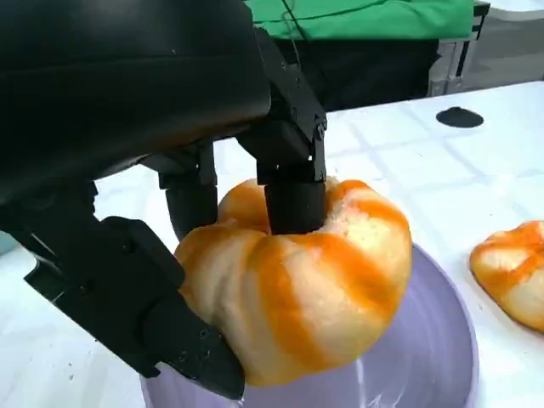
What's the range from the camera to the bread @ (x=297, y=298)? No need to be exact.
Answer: 10 cm
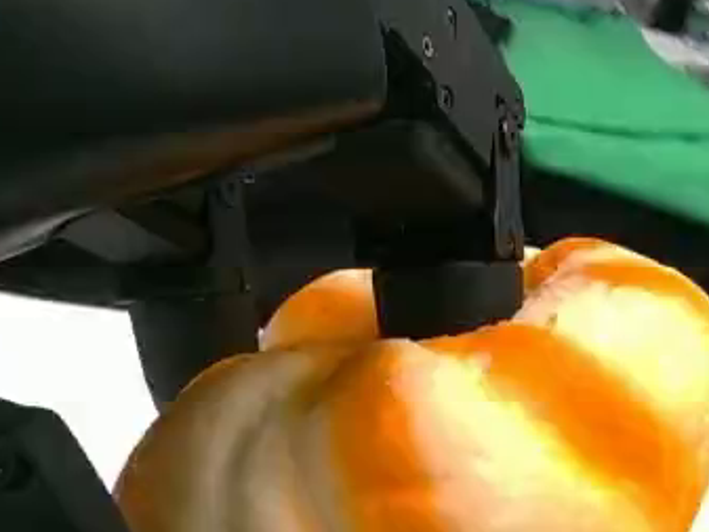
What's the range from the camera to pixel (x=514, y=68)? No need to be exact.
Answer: 81 cm
